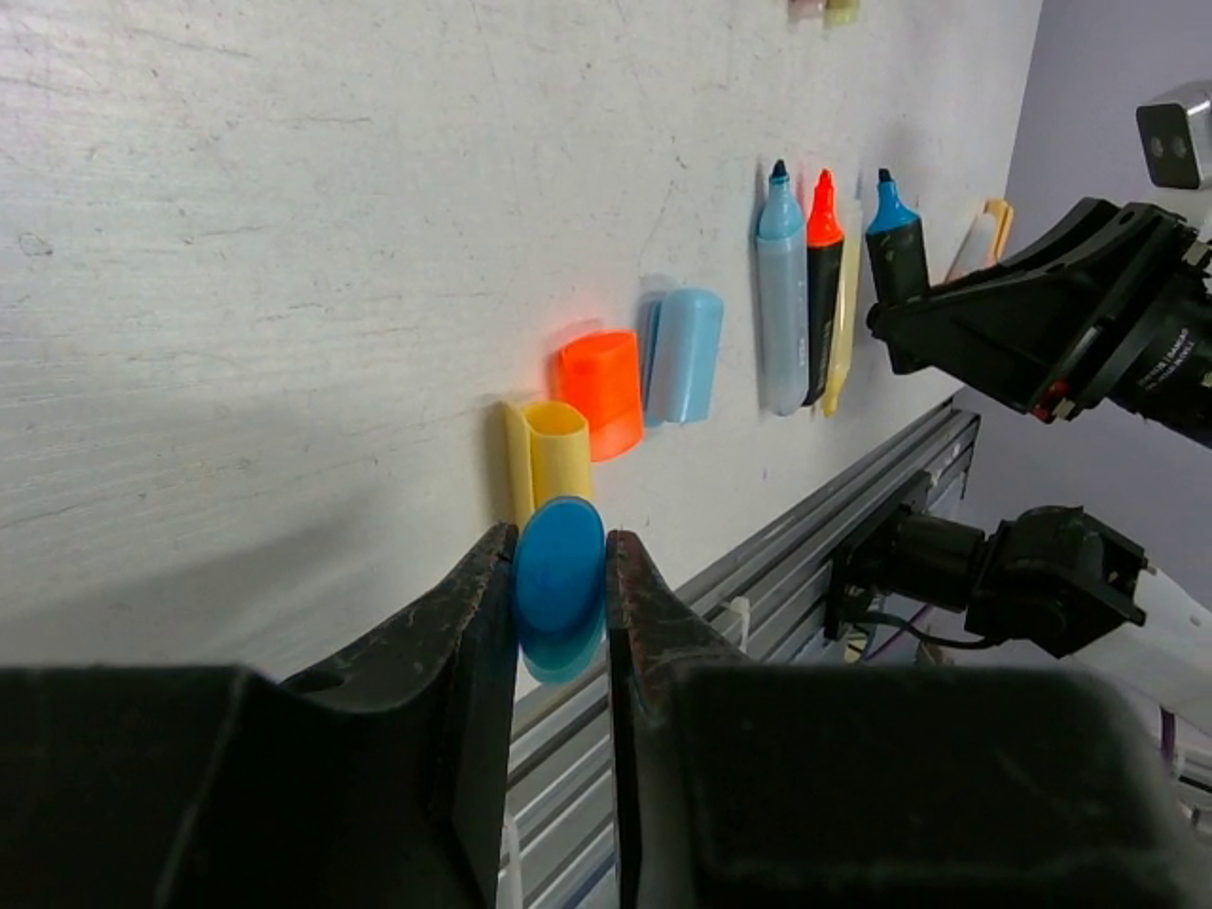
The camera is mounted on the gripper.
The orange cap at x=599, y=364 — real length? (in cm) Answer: 3.4 centimetres.
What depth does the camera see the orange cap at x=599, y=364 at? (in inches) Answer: 7.8 inches.
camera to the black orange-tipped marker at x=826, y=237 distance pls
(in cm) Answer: 29.9 centimetres.
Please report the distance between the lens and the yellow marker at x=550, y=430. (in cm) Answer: 19.1 centimetres.
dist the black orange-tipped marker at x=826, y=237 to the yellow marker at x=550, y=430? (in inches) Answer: 6.8 inches.
